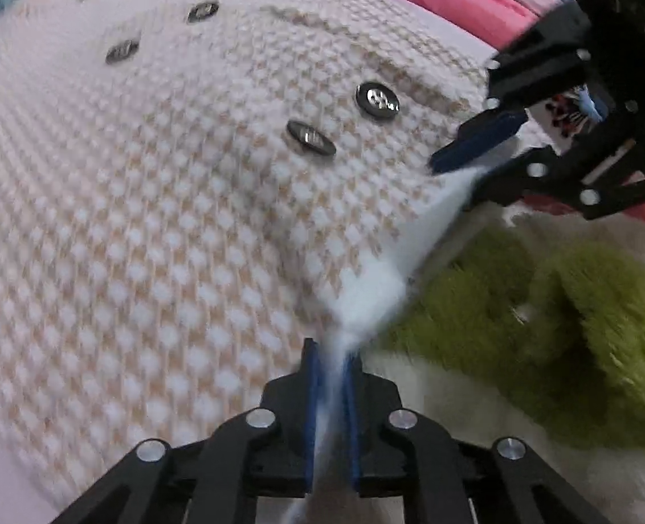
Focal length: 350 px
(1) Say how far point x=241, y=404 is from point x=134, y=235.
A. 16.3 centimetres
B. 32.4 centimetres
C. 8.2 centimetres
D. 4.1 centimetres
Solution: C. 8.2 centimetres
(2) For this image, determine the depth of point x=392, y=217.
A. 15.1 centimetres
B. 25.5 centimetres
C. 8.9 centimetres
Solution: A. 15.1 centimetres
(3) depth from camera for point x=534, y=64
A. 8.2 centimetres
B. 12.0 centimetres
Solution: B. 12.0 centimetres
(4) Which is farther away in this picture, point x=241, y=404 or point x=300, y=231?
A. point x=300, y=231
B. point x=241, y=404
Solution: A. point x=300, y=231
(5) Depth reading at point x=508, y=29?
A. 20.4 centimetres
B. 53.6 centimetres
C. 33.1 centimetres
D. 86.8 centimetres
Solution: C. 33.1 centimetres
